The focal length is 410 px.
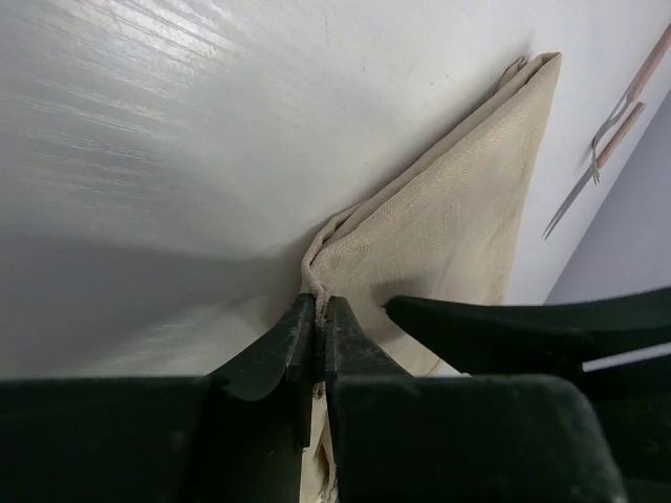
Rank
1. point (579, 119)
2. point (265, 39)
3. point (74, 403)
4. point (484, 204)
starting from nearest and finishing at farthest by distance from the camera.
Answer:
point (74, 403) < point (265, 39) < point (484, 204) < point (579, 119)

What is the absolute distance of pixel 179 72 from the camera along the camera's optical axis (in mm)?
97

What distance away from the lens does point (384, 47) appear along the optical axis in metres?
0.142

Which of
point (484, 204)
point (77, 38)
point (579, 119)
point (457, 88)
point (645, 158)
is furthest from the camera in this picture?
point (645, 158)

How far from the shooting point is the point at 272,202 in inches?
5.43

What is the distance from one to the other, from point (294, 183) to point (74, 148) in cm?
6.8

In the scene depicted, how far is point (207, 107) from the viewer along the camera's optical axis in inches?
4.16

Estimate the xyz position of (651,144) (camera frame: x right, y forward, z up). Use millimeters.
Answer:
(526, 681, 190)

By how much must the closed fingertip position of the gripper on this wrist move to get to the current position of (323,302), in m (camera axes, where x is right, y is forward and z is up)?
(0.000, 0.004, -0.001)

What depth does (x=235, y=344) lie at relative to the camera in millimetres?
159

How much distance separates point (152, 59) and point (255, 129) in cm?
3.4

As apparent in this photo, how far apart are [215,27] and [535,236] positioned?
419 millimetres

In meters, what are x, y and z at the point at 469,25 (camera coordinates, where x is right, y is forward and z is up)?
(0.056, 0.173, 0.099)

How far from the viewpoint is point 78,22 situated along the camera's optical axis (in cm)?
7.9

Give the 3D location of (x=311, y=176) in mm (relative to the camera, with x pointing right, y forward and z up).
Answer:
(-9, 146, 29)

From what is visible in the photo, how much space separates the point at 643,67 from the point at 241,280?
510 millimetres

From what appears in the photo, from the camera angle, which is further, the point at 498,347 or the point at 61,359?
the point at 498,347

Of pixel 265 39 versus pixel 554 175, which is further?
pixel 554 175

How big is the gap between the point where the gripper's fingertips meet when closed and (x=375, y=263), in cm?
5.1

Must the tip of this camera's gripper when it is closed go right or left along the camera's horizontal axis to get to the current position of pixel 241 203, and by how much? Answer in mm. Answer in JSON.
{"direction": "left", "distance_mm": 25}

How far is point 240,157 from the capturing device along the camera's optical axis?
0.395ft

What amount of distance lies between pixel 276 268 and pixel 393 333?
116mm

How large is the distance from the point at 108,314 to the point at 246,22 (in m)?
0.086

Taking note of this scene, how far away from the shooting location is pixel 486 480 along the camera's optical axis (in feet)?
0.095

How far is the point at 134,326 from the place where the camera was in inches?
4.75

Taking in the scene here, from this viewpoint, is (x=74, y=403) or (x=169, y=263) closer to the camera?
(x=74, y=403)

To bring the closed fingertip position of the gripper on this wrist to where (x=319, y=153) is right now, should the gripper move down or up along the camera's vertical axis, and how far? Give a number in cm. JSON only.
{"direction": "up", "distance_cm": 5.3}
